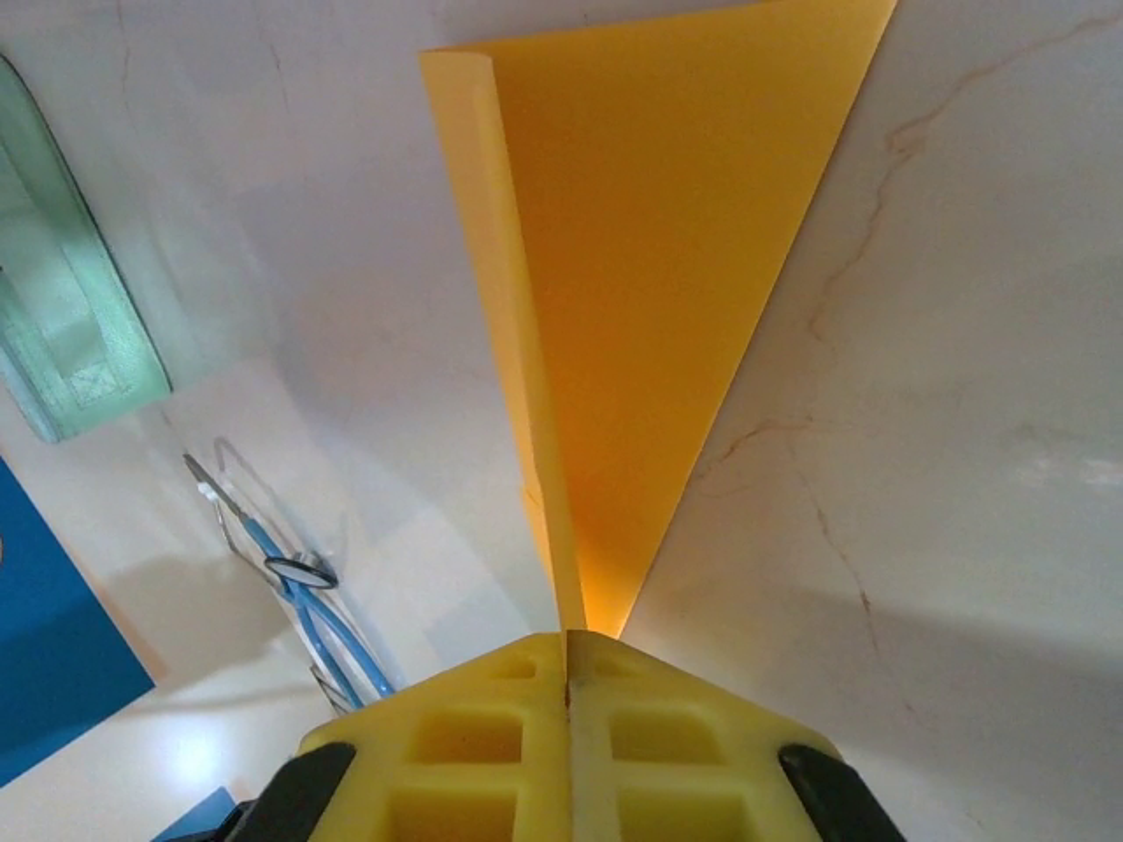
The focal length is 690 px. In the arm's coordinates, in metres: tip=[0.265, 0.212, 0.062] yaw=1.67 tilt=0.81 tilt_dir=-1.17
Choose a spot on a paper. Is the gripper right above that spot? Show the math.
Paper: at (637, 165)
Spot straight below the gripper: (774, 482)
Offset right in the image: about -0.032 m
Offset up in the image: about 0.048 m
Image right, in the arm's axes = (cos(yaw), sin(yaw)) = (cos(1.67), sin(1.67)) = (-0.099, 0.995)
Image up, in the arm's axes = (-sin(yaw), cos(yaw)) = (-0.995, -0.099)
Move = offset right * image right + offset up * image up = -0.032 * (-0.099, 0.995) + 0.048 * (-0.995, -0.099) = (-0.045, -0.037) m
Target = tip + move = (0.265, 0.212) + (-0.045, -0.037) = (0.220, 0.175) m
Length of the move = sqrt((-0.045)^2 + (-0.037)^2) = 0.058 m
Lined up (within 0.02 m)? 0.058 >= 0.02, so no
